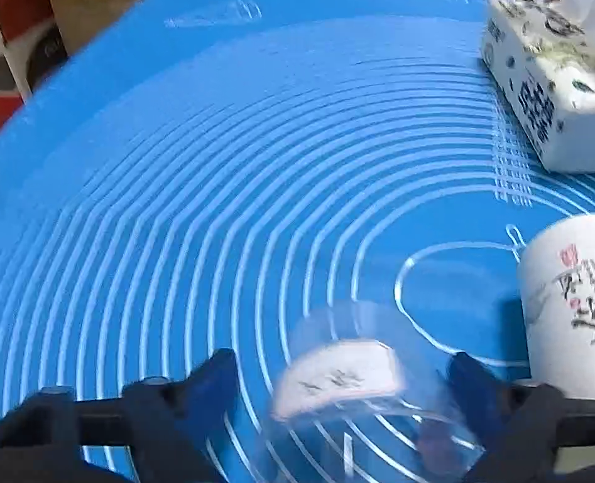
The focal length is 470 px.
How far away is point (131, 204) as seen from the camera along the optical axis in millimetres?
232

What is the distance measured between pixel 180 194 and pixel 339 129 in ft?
0.31

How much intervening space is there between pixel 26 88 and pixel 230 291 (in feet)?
2.72

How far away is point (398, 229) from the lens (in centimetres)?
21.0

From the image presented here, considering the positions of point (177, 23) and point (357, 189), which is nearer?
point (357, 189)

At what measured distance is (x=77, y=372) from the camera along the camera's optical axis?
175 mm

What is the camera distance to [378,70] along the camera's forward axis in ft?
0.98

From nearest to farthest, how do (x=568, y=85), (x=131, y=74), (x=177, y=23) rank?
1. (x=568, y=85)
2. (x=131, y=74)
3. (x=177, y=23)

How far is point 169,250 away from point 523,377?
0.530 feet

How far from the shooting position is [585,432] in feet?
0.26

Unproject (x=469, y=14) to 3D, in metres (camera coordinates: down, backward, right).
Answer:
(-0.203, -0.360, 0.147)

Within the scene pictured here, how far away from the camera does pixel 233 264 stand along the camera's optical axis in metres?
0.20

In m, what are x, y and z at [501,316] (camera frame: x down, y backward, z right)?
(0.031, -0.178, 0.083)

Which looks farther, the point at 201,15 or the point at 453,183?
the point at 201,15

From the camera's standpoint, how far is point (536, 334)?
0.14 metres

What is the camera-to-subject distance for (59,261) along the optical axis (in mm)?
212

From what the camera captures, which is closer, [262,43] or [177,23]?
[262,43]

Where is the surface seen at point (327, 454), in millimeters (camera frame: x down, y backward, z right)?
(74, -150, 9)

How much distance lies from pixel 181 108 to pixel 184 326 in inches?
6.11

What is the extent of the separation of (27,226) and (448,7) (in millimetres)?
373

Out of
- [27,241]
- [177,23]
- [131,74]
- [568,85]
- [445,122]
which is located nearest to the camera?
[568,85]

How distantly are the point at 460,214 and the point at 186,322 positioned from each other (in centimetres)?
13.4

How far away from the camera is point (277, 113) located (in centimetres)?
27.1
